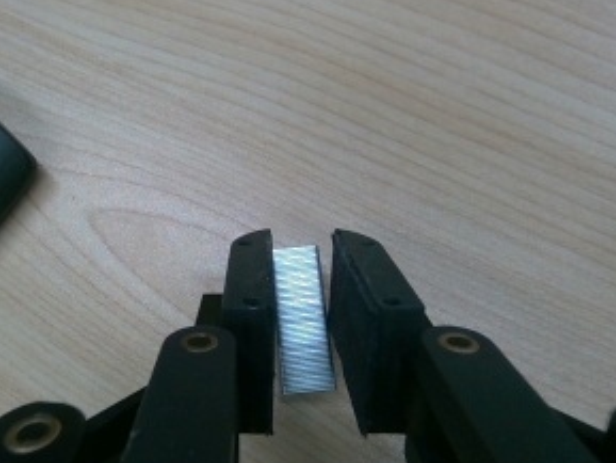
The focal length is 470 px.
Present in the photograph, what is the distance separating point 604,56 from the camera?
150mm

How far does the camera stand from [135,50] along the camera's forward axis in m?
0.145

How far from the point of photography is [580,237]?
130 millimetres

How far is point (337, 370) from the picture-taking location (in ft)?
0.319

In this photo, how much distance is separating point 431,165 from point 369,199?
0.021 metres

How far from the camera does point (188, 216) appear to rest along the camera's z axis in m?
0.127

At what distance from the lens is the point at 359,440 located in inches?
4.38

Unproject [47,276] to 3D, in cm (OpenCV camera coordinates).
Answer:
(-7.1, 1.2, 12.0)

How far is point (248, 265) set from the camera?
86 mm

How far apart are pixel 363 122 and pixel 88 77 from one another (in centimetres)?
8.7

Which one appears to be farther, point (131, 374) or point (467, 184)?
point (467, 184)

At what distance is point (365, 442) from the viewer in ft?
0.365

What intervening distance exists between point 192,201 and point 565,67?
0.119 m

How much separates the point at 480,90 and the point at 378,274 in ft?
0.289

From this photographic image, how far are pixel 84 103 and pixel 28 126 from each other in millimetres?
18

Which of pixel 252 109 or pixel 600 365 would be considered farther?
pixel 252 109

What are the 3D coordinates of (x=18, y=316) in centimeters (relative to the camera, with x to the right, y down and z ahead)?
(-7.7, 2.3, 11.6)

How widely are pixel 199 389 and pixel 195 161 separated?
8.8cm

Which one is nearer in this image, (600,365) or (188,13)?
(600,365)

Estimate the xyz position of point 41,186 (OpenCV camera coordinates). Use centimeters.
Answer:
(-7.8, -1.3, 12.8)

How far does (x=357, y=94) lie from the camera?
0.142 m
